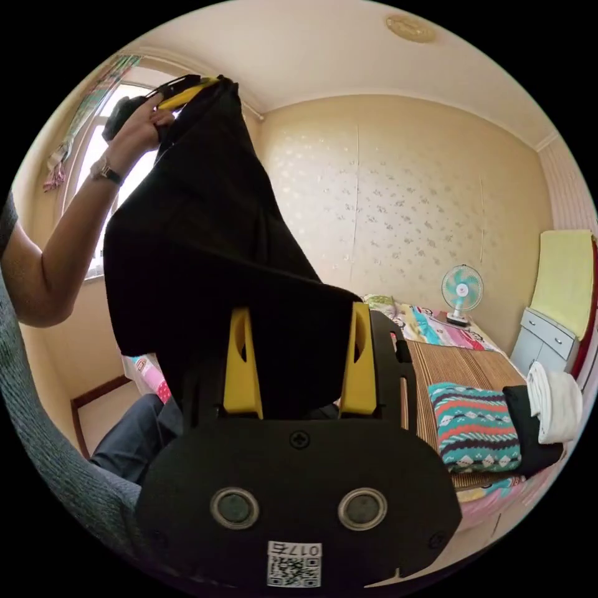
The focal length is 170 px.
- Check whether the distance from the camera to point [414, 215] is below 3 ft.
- nope
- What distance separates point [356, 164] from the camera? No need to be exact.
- 5 ft
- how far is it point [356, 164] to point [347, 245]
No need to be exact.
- 3 ft
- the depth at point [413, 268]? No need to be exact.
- 5 ft
